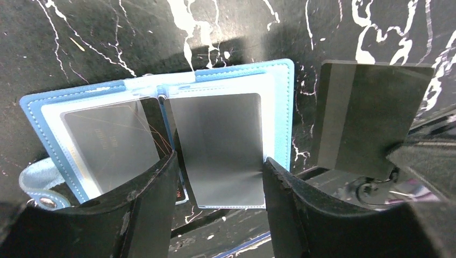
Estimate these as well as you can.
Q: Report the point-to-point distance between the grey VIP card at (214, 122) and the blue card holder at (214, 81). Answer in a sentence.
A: The straight-line distance between the grey VIP card at (214, 122) and the blue card holder at (214, 81) is 23mm.
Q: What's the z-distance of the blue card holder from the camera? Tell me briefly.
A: The camera depth at the blue card holder is 129mm.
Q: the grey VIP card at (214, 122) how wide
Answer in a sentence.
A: The physical width of the grey VIP card at (214, 122) comes out to 52mm.
